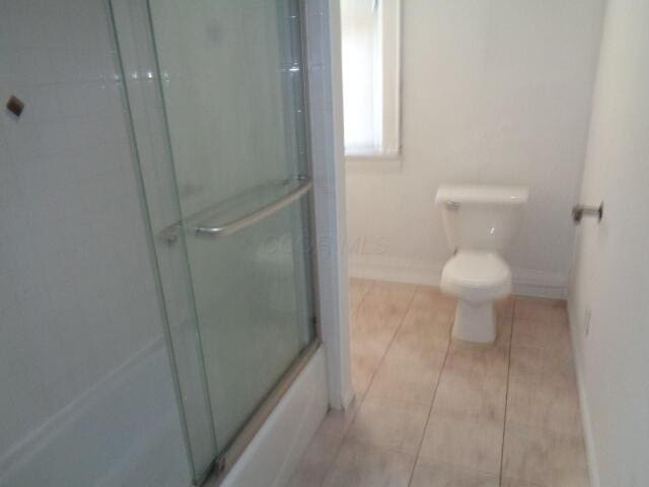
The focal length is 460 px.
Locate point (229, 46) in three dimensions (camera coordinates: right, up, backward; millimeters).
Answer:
(-260, 541, -1254)

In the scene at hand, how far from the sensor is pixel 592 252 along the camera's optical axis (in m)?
1.91

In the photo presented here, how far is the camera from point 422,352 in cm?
225

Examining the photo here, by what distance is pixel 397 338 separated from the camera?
239cm

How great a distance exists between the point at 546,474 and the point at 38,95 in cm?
195

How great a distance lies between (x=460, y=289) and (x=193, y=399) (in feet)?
4.59

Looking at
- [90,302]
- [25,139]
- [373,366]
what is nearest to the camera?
[25,139]

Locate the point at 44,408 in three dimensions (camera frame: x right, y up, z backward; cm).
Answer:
(-84, -49, -137)

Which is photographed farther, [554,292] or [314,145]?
[554,292]

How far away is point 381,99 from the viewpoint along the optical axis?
262 centimetres

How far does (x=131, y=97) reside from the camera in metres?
0.93

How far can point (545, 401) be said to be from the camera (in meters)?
1.87

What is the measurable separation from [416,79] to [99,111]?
5.68ft

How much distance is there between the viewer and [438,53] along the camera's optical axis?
2.48 metres

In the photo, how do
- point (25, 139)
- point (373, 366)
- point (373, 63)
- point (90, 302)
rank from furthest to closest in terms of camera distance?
1. point (373, 63)
2. point (373, 366)
3. point (90, 302)
4. point (25, 139)

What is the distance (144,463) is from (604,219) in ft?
6.07

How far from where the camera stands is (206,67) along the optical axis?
1.18 metres

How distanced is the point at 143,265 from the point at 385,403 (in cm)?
112

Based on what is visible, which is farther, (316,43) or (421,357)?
(421,357)

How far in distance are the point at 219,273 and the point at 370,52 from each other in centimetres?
180

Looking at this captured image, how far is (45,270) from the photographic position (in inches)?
53.1

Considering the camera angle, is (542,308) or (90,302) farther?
(542,308)

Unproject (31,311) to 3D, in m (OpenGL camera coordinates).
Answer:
(-0.85, -0.20, -1.32)
